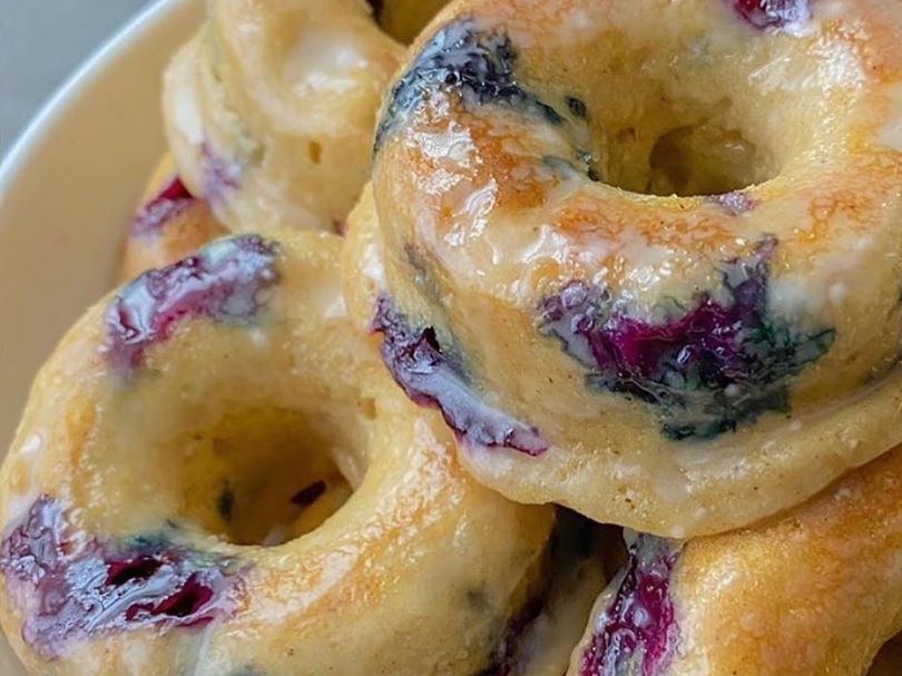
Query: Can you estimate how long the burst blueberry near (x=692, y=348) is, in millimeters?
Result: About 32 mm.
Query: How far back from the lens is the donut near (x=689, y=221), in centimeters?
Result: About 23.4 cm.
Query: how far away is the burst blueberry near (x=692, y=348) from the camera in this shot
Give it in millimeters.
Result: About 231 mm.
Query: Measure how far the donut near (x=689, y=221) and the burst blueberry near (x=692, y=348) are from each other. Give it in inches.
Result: About 0.6 in.
